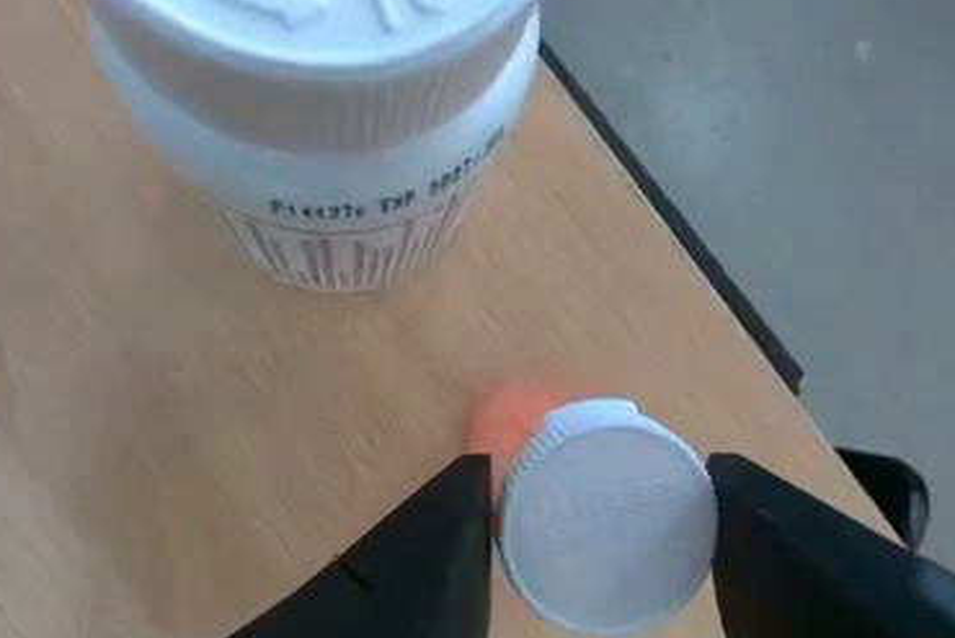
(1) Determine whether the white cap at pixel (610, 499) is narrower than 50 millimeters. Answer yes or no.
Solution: yes
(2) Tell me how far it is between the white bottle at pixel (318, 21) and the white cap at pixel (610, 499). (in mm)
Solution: Roughly 60 millimeters in a straight line.
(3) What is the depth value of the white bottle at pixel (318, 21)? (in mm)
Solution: That's 65 millimeters.
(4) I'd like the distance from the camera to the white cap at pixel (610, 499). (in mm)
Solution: It's 99 millimeters away.
